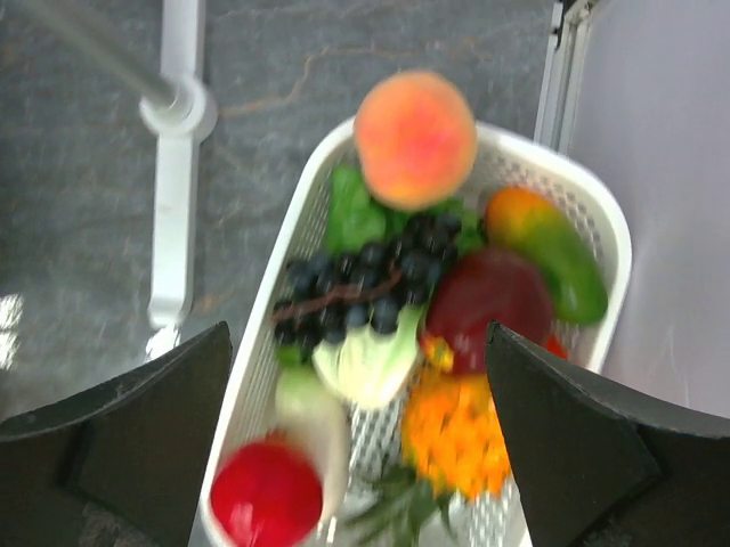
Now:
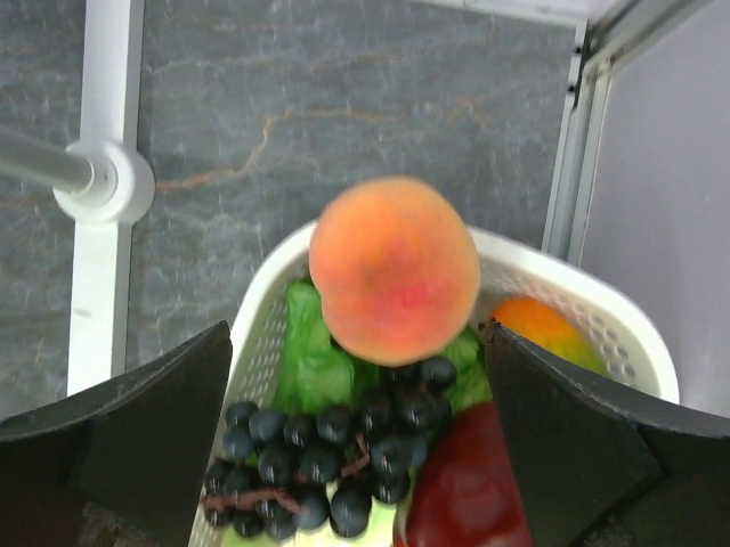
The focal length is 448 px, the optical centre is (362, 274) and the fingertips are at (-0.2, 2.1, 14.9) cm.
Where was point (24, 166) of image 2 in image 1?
[123, 65]
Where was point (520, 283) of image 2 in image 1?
[511, 171]
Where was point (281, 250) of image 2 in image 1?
[326, 140]
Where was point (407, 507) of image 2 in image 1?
[427, 309]
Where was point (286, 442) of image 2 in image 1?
[337, 269]
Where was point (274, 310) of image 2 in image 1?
[320, 193]
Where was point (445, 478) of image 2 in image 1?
[454, 288]
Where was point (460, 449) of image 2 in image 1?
[465, 272]
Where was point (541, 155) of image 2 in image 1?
[529, 83]
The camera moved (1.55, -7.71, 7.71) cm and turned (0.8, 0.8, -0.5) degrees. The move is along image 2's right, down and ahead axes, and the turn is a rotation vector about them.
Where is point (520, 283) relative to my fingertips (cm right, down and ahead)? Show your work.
In image 1: (511, 171)
Lens distortion: small
Without the rotation = (511, 171) rotated by (-0.8, -0.8, 0.5) degrees = (504, 179)
Disparity in y = 179 - 283 = -104 px
Pixels from centre = 179 - 274 = -95 px
Depth = (focal length * move down - pixels from centre * move ahead) / disparity = (448 * (-7.71) - (-95) * 7.71) / (-104) = (-3454.08 - (-732.45)) / (-104) = -2721.63 / (-104) = 26.2 cm
Right of the camera = (x - centre x) * depth / focal length = (520 - 362) * 26.2 / 448 = 9.2 cm
Down from the camera = (y - centre y) * depth / focal length = (283 - 274) * 26.2 / 448 = 0.5 cm
Offset = (right, down, depth) - fingertips = (9.2, 0.5, 26.2) - (-0.2, 2.1, 14.9) = (9.4, -1.6, 11.3) cm
Would closing now pinch that exact spot? no
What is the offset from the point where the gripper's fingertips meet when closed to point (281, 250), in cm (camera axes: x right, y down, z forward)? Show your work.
In image 1: (326, 140)
Lens distortion: small
Without the rotation = (326, 140) rotated by (-0.8, -0.8, 0.5) degrees = (321, 146)
Disparity in y = 146 - 250 = -104 px
Pixels from centre = 146 - 274 = -128 px
Depth = (focal length * move down - pixels from centre * move ahead) / disparity = (448 * (-7.71) - (-128) * 7.71) / (-104) = (-3454.08 - (-986.88)) / (-104) = -2467.2 / (-104) = 23.7 cm
Right of the camera = (x - centre x) * depth / focal length = (281 - 362) * 23.7 / 448 = -4.3 cm
Down from the camera = (y - centre y) * depth / focal length = (250 - 274) * 23.7 / 448 = -1.3 cm
Offset = (right, down, depth) - fingertips = (-4.3, -1.3, 23.7) - (-0.2, 2.1, 14.9) = (-4.1, -3.4, 8.8) cm
Would closing now pinch that exact spot? no
